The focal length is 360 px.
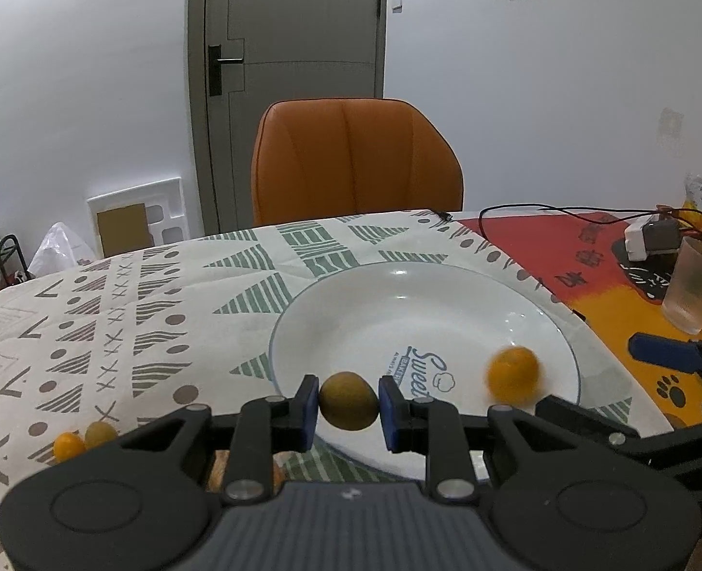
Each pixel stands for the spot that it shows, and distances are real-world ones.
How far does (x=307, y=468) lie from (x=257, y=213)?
49.0 centimetres

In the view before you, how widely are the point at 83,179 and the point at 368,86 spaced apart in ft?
4.482

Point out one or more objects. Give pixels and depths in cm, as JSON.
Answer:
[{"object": "greenish-brown round fruit", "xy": [348, 401], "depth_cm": 12.8}]

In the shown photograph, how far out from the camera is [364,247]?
40.0 cm

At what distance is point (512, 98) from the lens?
0.875 meters

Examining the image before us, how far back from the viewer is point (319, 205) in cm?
68.9

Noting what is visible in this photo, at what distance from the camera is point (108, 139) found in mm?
1187

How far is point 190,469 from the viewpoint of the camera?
0.221ft

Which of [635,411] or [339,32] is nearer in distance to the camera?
[635,411]

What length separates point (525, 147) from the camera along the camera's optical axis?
2.922 ft

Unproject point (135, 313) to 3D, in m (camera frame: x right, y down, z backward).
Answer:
(-0.202, 0.025, -0.293)

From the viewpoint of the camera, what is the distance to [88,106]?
107.2cm

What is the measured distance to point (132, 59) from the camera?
106.1cm

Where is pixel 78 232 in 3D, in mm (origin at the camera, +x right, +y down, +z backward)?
(-1253, -257, -1296)

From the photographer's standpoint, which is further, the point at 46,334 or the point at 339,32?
the point at 339,32

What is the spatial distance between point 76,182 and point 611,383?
71.13 inches

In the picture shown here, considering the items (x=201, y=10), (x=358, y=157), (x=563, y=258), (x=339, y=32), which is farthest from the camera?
(x=339, y=32)

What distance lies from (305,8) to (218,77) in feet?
1.601
